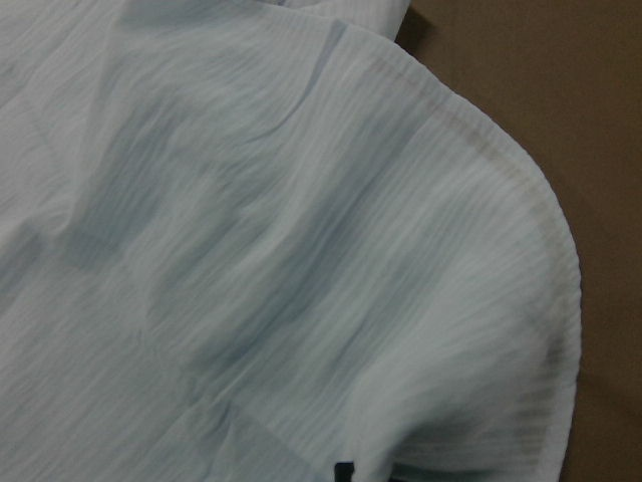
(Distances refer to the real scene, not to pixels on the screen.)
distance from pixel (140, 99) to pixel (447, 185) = 14 cm
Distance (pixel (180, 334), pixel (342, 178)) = 10 cm
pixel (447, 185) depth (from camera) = 19 cm
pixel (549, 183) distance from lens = 17 cm
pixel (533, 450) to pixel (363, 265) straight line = 9 cm
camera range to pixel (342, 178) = 20 cm
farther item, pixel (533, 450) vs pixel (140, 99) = pixel (140, 99)
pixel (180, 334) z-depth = 20 cm
